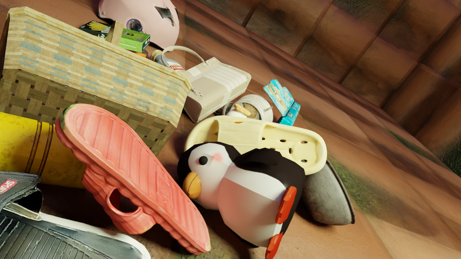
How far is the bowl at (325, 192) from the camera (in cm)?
65.1
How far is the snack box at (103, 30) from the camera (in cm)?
81.0
